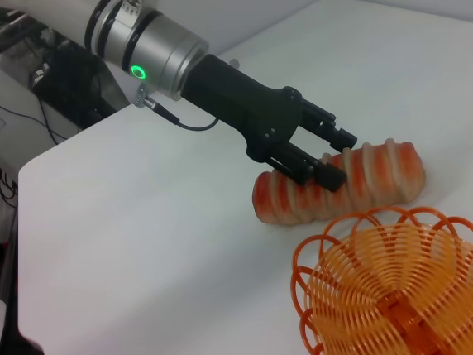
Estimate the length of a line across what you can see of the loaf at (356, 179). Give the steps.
Actual size ≈ 14.6 cm
Edge pixels: (252, 202), (422, 165)
Size in the image = √((422 - 252)² + (202 - 165)²) = 174 px
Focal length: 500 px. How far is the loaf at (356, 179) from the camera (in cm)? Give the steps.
Depth = focal length × actual size / size in the image = 500 × 14.6 / 174 = 42.0 cm
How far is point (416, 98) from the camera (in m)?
0.525
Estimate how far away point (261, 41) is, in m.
0.847
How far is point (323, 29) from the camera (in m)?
0.783
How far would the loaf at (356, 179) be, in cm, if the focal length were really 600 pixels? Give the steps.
Depth = focal length × actual size / size in the image = 600 × 14.6 / 174 = 50.3 cm
